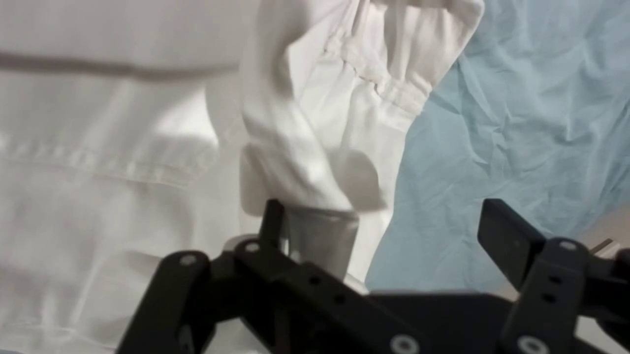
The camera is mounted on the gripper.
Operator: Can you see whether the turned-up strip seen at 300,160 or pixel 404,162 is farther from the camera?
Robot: pixel 404,162
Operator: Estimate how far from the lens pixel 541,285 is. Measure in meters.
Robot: ~0.090 meters
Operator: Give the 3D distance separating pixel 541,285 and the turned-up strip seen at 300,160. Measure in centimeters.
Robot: ~8.5 centimeters
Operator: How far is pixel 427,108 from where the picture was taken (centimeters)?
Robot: ~35.7 centimeters
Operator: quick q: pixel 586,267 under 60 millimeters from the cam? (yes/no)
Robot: no
